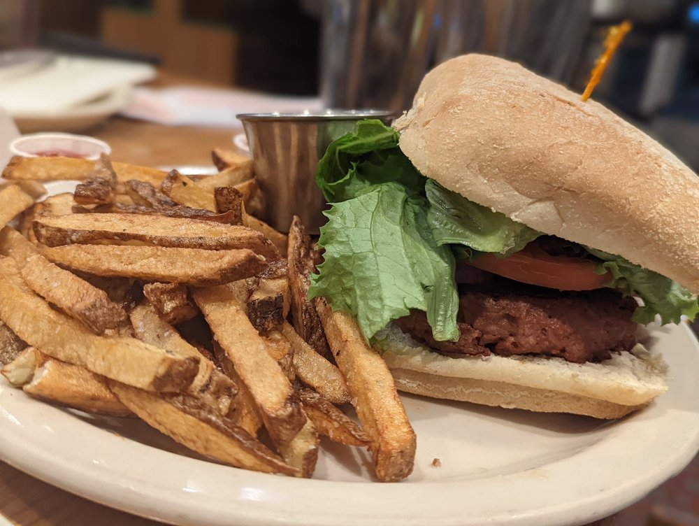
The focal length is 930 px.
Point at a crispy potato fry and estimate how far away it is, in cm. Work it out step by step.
Pixel: (149, 232)
Edge pixels: (34, 226), (269, 240)
Span in the image = sqrt((269 - 34)^2 + (240 - 226)^2) = 235 px
Physical span ≈ 8.7 cm
Distance from the camera = focal length * physical span / span in the image = 930 * 8.7 / 235 = 34.4 cm
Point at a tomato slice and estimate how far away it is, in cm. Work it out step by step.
Pixel: (544, 270)
Edge pixels: (474, 260), (610, 280)
Span in the image = sqrt((610 - 474)^2 + (280 - 260)^2) = 137 px
Physical span ≈ 5.5 cm
Distance from the camera = focal length * physical span / span in the image = 930 * 5.5 / 137 = 37.3 cm
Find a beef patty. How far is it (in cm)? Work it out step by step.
Pixel: (537, 325)
Edge pixels: (398, 325), (635, 323)
Span in the image = sqrt((635 - 398)^2 + (325 - 323)^2) = 237 px
Physical span ≈ 9.5 cm
Distance from the camera = focal length * physical span / span in the image = 930 * 9.5 / 237 = 37.3 cm
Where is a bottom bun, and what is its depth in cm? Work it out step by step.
Pixel: (528, 378)
Edge pixels: (390, 368), (667, 389)
Span in the image = sqrt((667 - 390)^2 + (389 - 368)^2) = 278 px
Physical span ≈ 11.1 cm
Distance from the camera = focal length * physical span / span in the image = 930 * 11.1 / 278 = 37.1 cm
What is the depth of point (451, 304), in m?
0.36
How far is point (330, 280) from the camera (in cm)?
36.0
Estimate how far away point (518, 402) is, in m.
0.38
